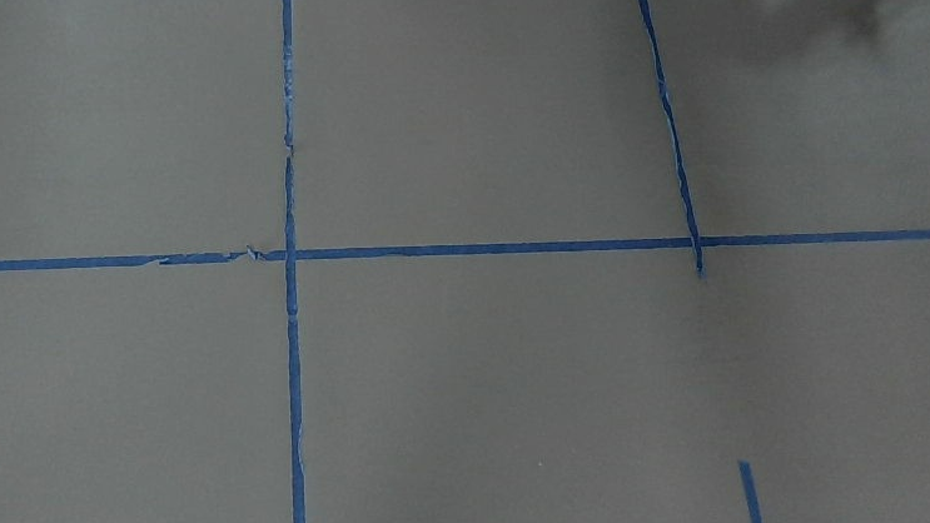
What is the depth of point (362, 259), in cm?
83.7
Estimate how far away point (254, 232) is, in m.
0.845
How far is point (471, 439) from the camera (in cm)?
77.5
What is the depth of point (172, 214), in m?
0.845
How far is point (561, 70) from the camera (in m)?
0.930
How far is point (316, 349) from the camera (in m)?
0.798
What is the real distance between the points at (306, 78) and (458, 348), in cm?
31.9
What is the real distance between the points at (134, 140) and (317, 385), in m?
0.308
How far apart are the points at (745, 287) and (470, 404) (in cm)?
29.9
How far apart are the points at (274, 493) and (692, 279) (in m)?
0.446
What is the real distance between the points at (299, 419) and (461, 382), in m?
0.151
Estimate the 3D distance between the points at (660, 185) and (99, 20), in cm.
61.4
